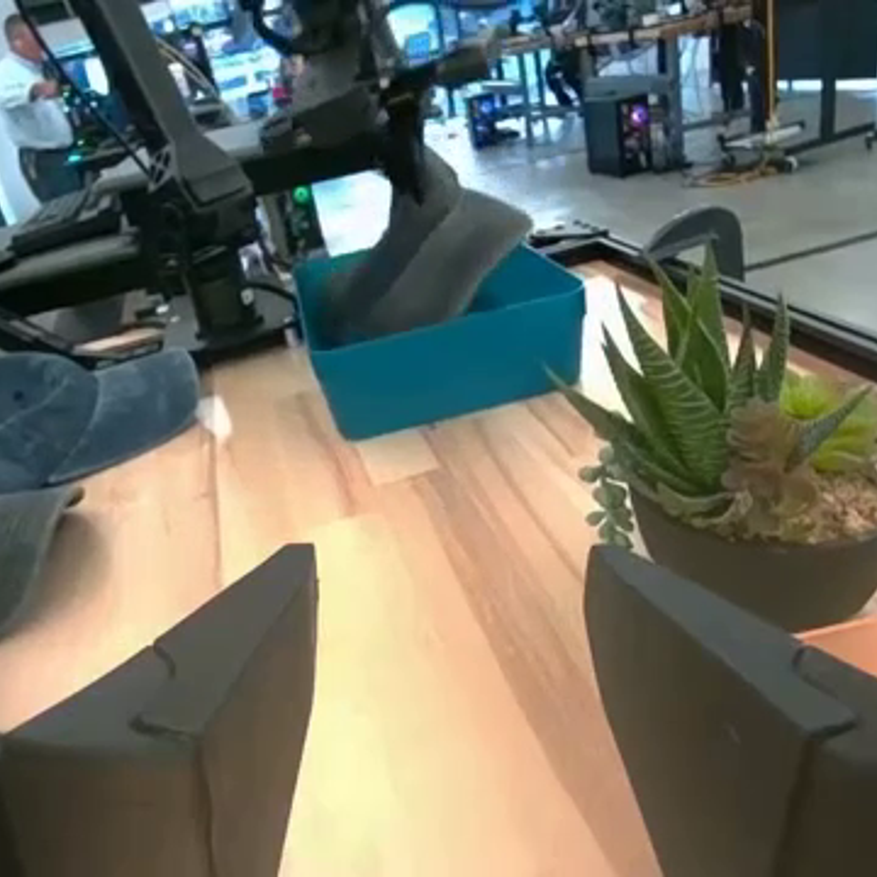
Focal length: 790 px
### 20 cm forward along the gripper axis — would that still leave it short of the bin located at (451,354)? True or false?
True.

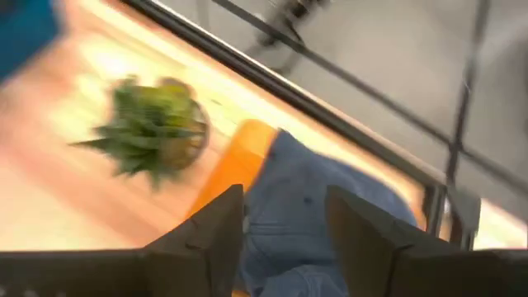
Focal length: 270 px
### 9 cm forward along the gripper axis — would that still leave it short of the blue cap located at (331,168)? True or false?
True.

